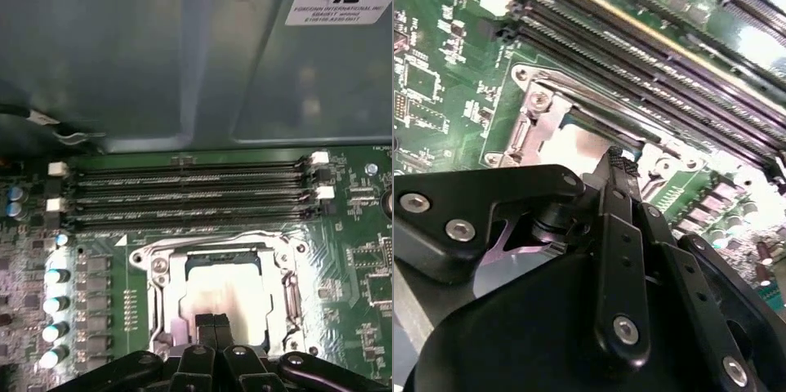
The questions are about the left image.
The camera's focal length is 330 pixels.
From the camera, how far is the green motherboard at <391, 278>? Looks like 18.8 cm.
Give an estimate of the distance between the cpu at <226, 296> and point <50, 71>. 13.4 cm
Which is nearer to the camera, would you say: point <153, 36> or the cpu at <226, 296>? That would be point <153, 36>.
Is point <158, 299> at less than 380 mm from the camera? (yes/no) yes
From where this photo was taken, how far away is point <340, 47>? I'd say 11.6 cm.
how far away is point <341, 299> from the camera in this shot Close to 18.4 cm.
